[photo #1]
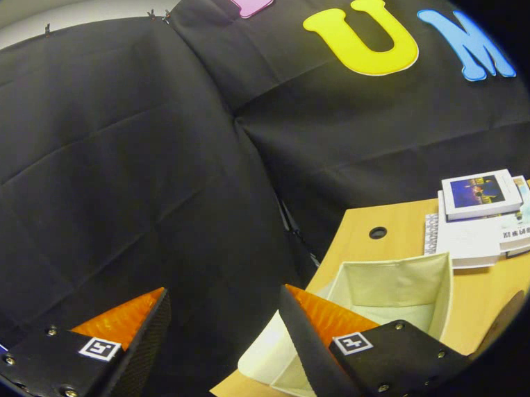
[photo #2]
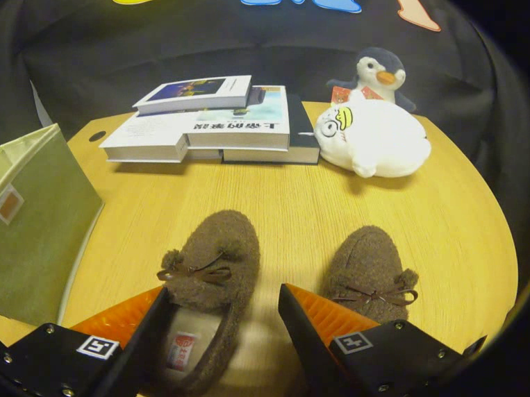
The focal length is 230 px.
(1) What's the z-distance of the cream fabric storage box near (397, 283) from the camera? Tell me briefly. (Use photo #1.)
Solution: Around 31.0 centimeters.
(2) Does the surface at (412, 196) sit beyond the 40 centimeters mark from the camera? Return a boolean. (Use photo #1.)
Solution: true
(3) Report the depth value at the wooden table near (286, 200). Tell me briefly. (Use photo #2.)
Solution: The camera is 31.1 centimeters from the wooden table near (286, 200).
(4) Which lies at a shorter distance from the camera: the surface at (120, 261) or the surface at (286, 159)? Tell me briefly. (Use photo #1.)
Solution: That's the surface at (120, 261).
